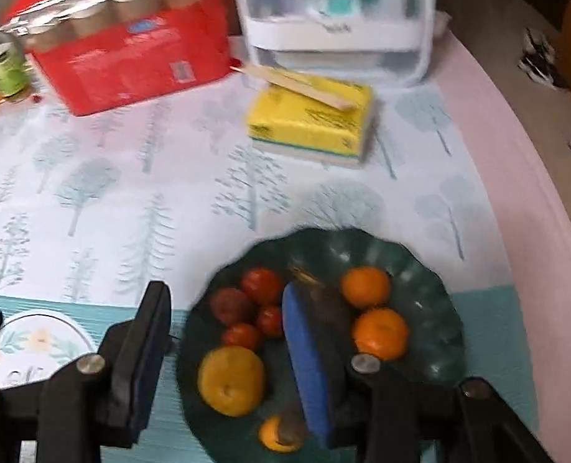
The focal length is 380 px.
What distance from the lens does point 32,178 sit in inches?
18.33

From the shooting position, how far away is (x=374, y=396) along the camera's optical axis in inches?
2.91

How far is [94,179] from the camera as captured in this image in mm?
452

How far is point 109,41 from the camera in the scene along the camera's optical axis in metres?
0.422

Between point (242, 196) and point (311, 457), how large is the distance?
27.6 cm

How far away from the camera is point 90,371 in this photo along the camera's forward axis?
2.84 inches

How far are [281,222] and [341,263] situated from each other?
83 millimetres

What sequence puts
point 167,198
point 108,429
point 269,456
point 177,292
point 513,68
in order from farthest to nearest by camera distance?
point 513,68, point 167,198, point 177,292, point 269,456, point 108,429

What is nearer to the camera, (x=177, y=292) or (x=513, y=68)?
(x=177, y=292)

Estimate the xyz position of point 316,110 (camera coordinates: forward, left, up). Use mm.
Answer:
(400, -37, 131)

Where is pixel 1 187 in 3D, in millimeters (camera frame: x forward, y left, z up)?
(461, 431, 58)

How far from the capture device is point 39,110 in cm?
56.0

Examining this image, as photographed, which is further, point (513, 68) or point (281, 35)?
point (513, 68)

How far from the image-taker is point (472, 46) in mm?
1758

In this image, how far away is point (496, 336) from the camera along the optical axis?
1.007 ft

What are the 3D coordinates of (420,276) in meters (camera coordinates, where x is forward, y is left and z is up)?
(0.322, -0.120, -0.041)

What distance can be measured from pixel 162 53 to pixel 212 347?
39.2cm

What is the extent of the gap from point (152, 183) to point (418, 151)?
12.76 inches

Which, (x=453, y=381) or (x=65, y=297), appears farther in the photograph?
(x=65, y=297)

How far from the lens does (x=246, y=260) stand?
346 millimetres

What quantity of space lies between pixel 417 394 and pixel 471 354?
0.893 ft

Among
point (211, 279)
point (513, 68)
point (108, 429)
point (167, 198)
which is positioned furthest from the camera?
point (513, 68)

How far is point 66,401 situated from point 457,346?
29.7cm
